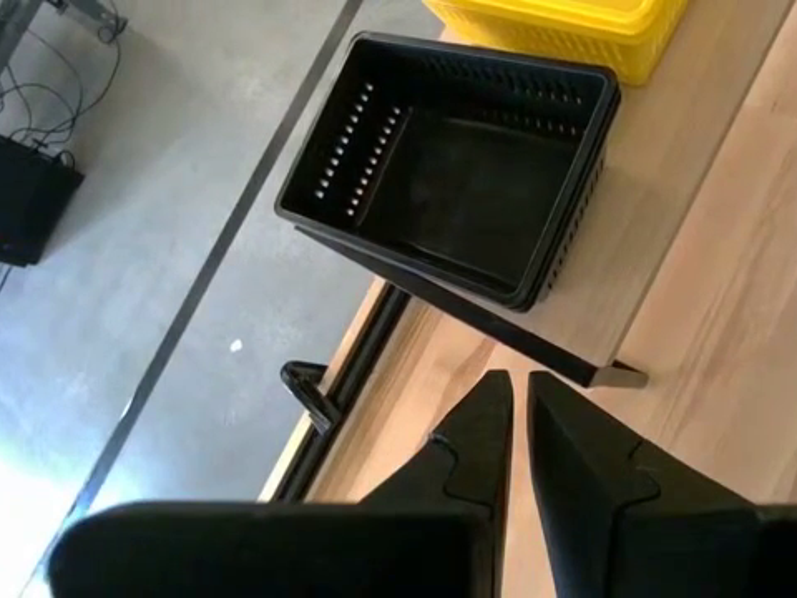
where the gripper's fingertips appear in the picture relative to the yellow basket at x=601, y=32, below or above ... below
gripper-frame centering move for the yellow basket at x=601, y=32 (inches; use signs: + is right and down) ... [1.9, -3.6]
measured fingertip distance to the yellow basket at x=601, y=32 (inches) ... 8.7
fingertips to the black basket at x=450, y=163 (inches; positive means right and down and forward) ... [-1.1, -0.9, 9.9]
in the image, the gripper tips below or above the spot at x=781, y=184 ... below
